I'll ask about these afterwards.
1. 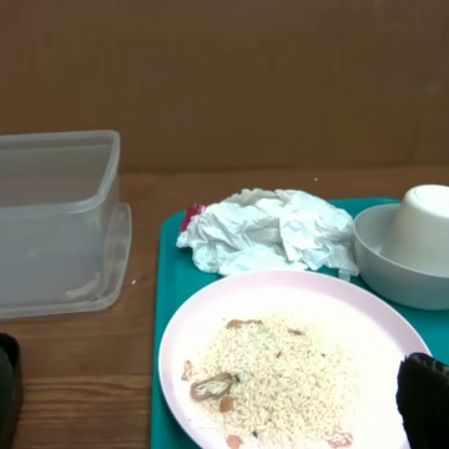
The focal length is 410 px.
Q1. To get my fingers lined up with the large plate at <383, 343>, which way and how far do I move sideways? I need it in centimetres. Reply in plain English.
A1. Measured left/right from the fingertips, the large plate at <383, 343> sits 12.9 cm right.

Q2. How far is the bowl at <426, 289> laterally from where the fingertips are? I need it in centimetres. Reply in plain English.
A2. Measured left/right from the fingertips, the bowl at <426, 289> sits 17.2 cm right.

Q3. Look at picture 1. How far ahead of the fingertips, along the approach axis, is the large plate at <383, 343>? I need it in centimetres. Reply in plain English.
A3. The fingertips would come level with the large plate at <383, 343> after a forward move of 15.5 cm.

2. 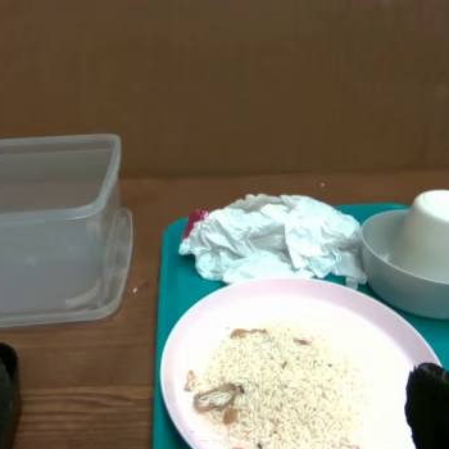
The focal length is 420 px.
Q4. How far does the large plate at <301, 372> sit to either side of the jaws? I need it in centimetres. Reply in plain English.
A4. Relative to the jaws, the side-to-side position of the large plate at <301, 372> is 6.3 cm right.

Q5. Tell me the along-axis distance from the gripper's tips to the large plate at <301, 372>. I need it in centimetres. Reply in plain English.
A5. The approach-axis offset between the TCP and the large plate at <301, 372> is 14.6 cm.

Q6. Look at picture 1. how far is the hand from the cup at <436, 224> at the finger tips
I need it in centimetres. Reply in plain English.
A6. Measured at the fingertips, my distance to the cup at <436, 224> is 28.3 cm.

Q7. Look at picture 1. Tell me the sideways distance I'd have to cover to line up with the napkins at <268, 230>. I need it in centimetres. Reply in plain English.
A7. With respect to the gripper tips, the lateral displacement of the napkins at <268, 230> is 6.0 cm right.

